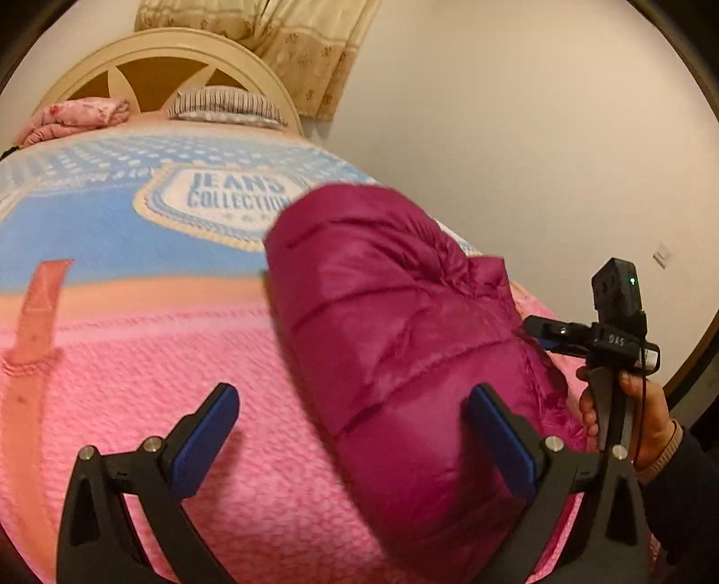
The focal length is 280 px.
What's the distance from my viewpoint to the magenta quilted puffer jacket @ (396, 342) (millimetres)?
137 mm
Could you check which is nearer to the camera, pixel (418, 338) or the striped pillow @ (225, 103)?
Pixel (418, 338)
From where this photo was taken, how far away is pixel (302, 178) (millimetres)?
582 mm
How far off is the magenta quilted puffer jacket @ (396, 342) from pixel (211, 336) (millimetres)?
142 mm
Estimate the distance from the camera to pixel (264, 130). Give it in millimetres.
1056 mm
Please report the distance between the lens and pixel (140, 365). Give it in millimetres.
151 mm
how much behind pixel (494, 410) is pixel (232, 187)
Give it in millimetres.
334 mm
